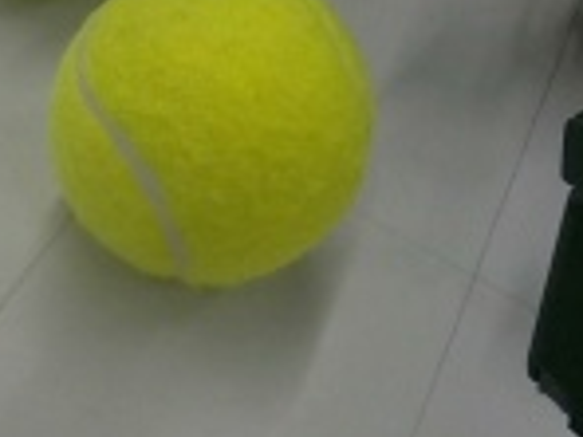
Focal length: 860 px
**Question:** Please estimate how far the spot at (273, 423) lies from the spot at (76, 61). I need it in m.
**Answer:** Roughly 0.087m in a straight line.

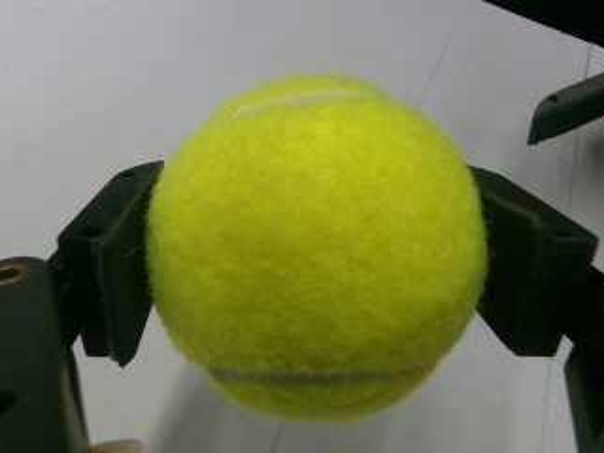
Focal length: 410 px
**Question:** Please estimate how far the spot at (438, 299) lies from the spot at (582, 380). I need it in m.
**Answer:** Roughly 0.029m in a straight line.

